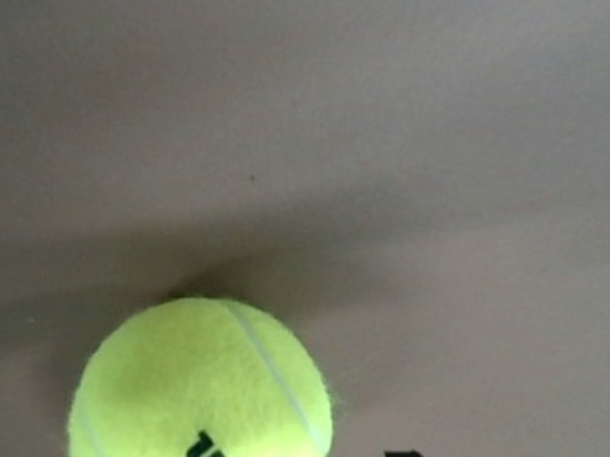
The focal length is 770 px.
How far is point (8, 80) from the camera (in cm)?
19.0
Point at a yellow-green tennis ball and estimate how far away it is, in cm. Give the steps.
Location: (199, 414)
Edges: (70, 435), (330, 435)
Span in the image = 330 - 70 = 260 px
Real span ≈ 6.5 cm
Distance from the camera = focal length * real span / span in the image = 770 * 6.5 / 260 = 19.2 cm
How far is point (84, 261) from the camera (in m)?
0.216
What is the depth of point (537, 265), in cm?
22.7
